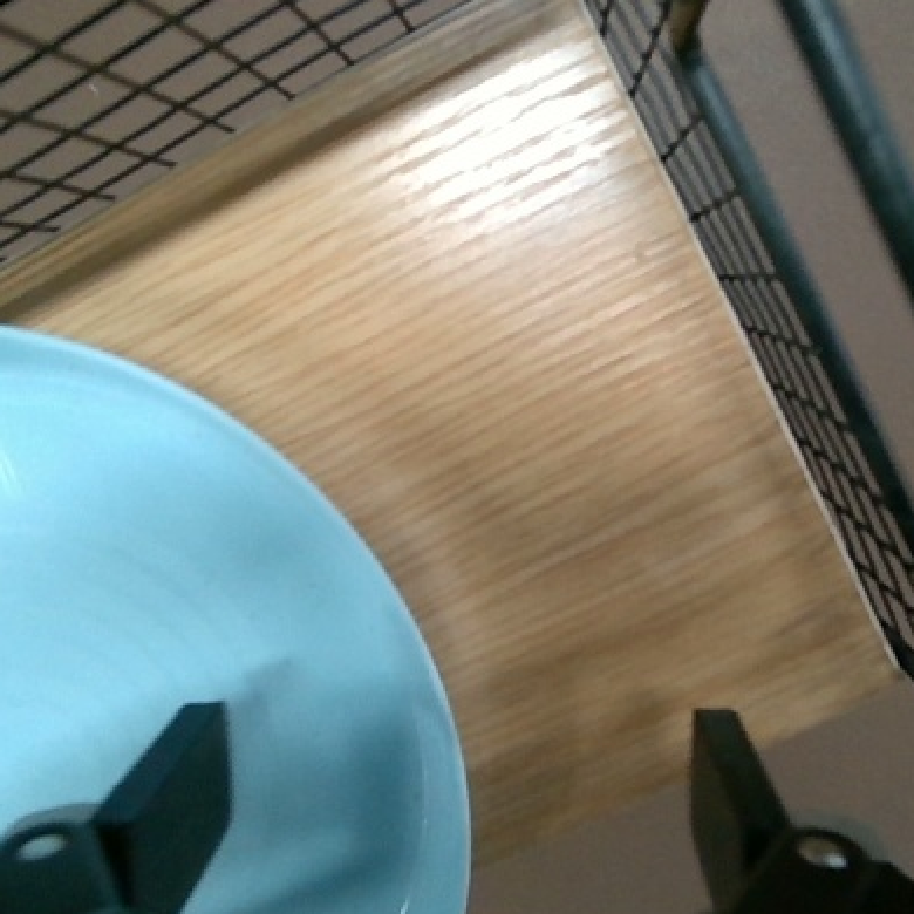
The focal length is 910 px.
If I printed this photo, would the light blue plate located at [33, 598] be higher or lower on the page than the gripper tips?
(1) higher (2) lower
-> 1
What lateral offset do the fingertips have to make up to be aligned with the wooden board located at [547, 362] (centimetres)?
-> Right 1.4 centimetres.
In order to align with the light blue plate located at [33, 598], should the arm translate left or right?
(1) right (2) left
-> 2
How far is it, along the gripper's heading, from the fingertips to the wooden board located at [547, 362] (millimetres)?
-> 14 millimetres.
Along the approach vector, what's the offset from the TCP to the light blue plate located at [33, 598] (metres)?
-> 0.012 metres.
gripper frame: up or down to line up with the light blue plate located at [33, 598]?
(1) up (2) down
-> 1
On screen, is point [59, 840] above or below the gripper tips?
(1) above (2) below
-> 2
